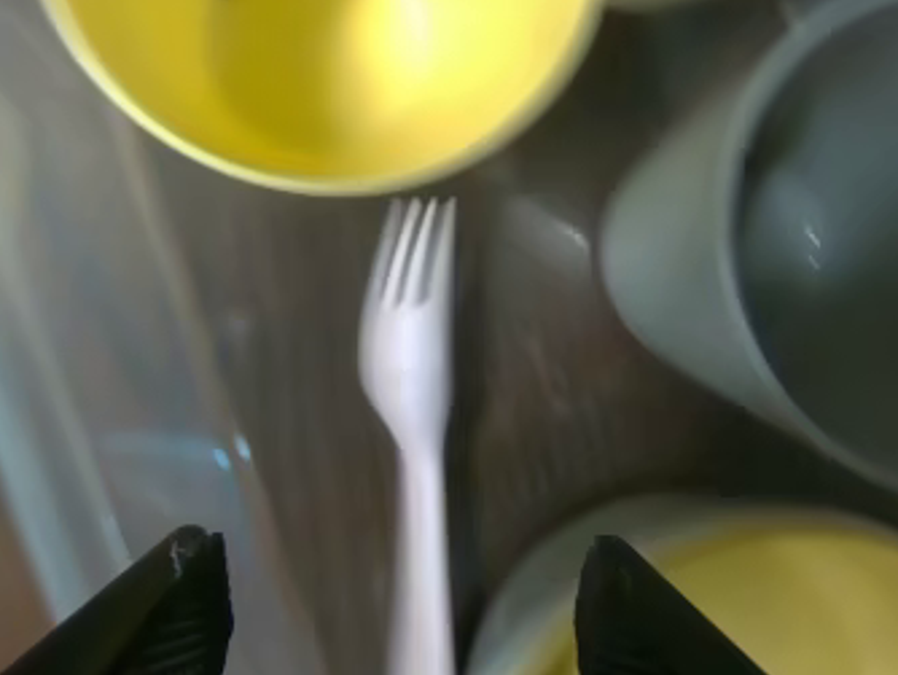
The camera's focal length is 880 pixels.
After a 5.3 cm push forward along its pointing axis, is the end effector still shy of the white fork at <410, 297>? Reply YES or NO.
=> YES
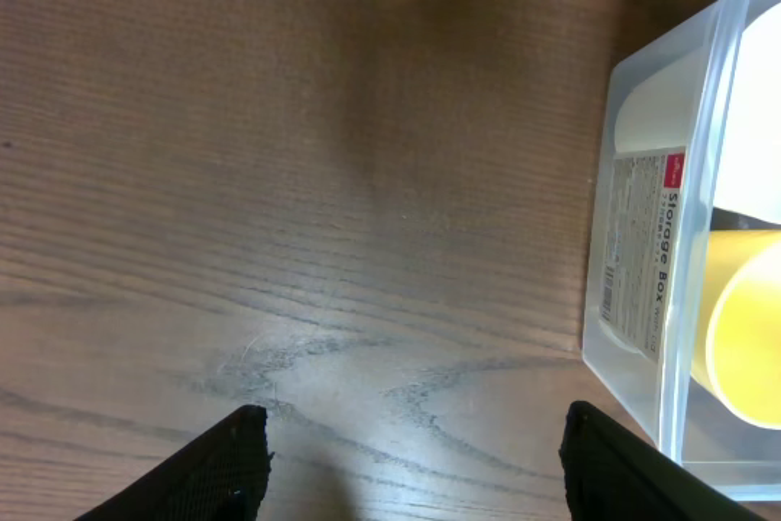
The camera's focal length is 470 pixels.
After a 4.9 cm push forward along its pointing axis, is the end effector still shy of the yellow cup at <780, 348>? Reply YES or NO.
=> YES
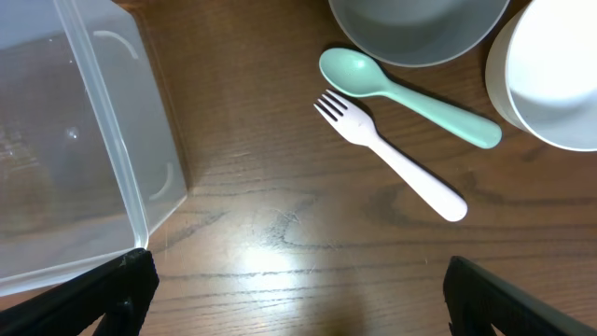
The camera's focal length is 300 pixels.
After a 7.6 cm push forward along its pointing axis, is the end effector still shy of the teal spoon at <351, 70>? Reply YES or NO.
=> YES
